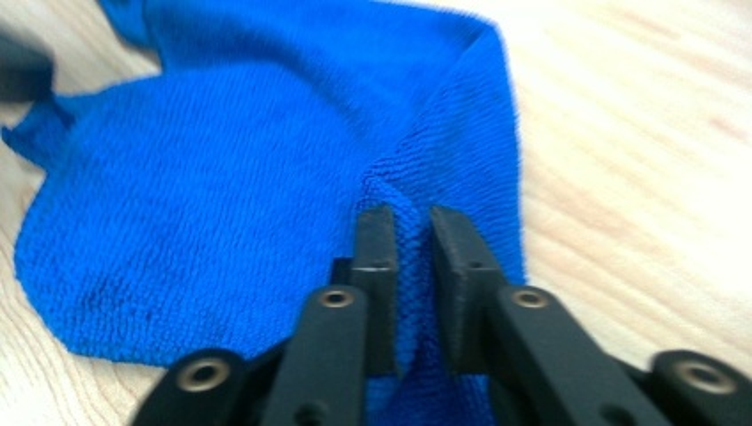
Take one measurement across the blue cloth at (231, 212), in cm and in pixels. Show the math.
True size ≈ 13.6 cm
Endpoints: (29, 212), (518, 212)
Size in pixels = 518 - 29 = 489 px
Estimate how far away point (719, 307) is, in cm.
12.9
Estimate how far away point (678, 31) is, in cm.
21.2
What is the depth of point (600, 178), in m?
0.15
